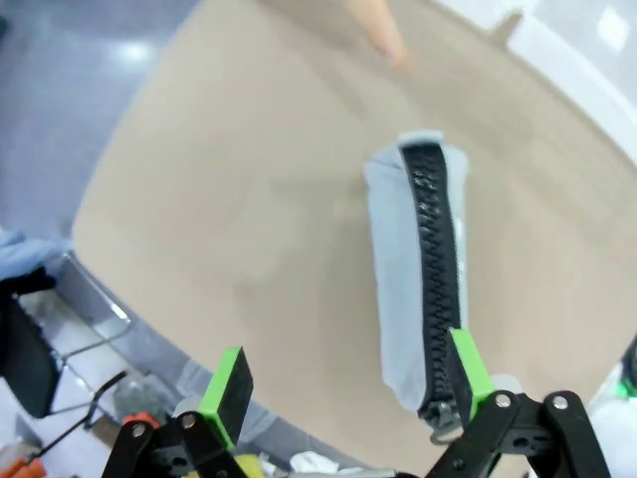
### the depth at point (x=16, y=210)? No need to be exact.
It's roughly 55in from the lens.

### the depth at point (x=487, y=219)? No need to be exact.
It's roughly 12in from the lens.

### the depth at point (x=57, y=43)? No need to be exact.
It's roughly 50in from the lens.

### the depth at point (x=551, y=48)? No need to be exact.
It's roughly 9in from the lens.

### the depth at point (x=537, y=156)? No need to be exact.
It's roughly 11in from the lens.

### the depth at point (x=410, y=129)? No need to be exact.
It's roughly 12in from the lens.

